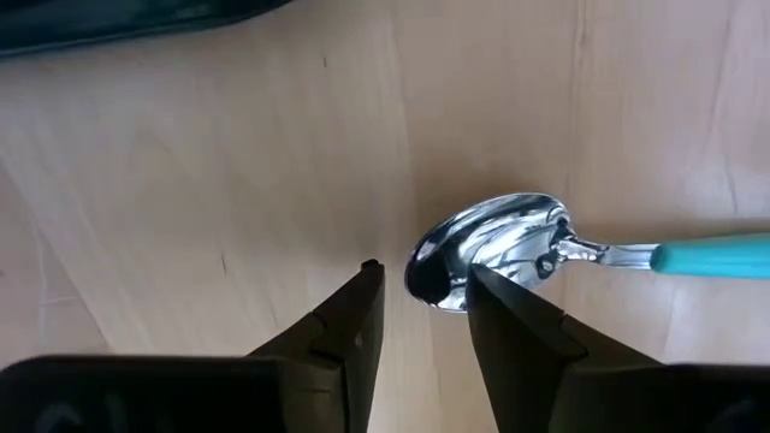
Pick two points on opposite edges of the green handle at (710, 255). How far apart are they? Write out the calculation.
True size ≈ 1.2 cm
Edge pixels: (710, 238), (710, 276)
Size in the image = 276 − 238 = 38 px
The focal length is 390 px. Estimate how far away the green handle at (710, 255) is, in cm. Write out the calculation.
Depth = focal length × true size / size in the image = 390 × 1.2 / 38 = 12.3 cm
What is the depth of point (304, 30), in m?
0.091
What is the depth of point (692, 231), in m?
0.130
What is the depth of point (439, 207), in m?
0.108
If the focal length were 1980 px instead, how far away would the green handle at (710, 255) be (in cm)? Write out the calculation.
Depth = focal length × true size / size in the image = 1980 × 1.2 / 38 = 62.5 cm
